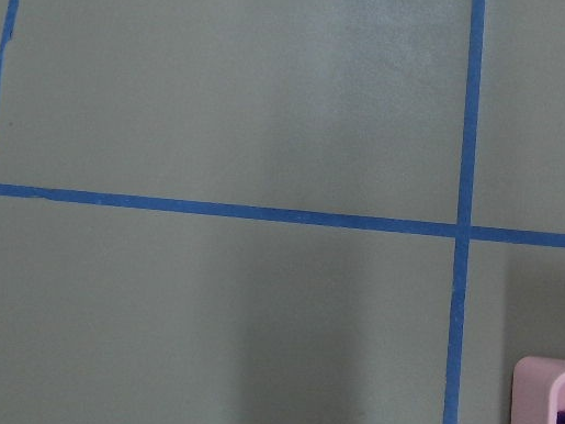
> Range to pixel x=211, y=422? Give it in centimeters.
About 39.1 cm.
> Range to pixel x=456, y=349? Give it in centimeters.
About 36.6 cm.
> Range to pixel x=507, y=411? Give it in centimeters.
About 35.6 cm.
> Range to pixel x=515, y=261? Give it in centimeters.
About 36.5 cm.
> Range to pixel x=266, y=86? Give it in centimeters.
About 41.3 cm.
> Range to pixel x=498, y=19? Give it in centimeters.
About 38.6 cm.
